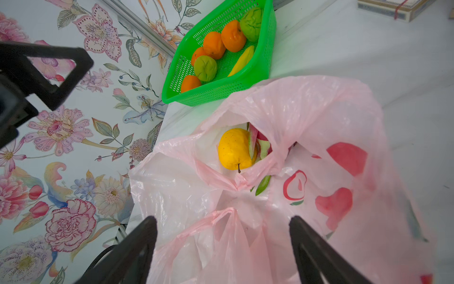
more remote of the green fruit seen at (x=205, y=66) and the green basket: The green fruit
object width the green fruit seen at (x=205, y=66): 2.9 in
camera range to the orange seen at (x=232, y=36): 16.8 in
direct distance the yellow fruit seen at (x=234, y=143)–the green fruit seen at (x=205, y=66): 11.6 in
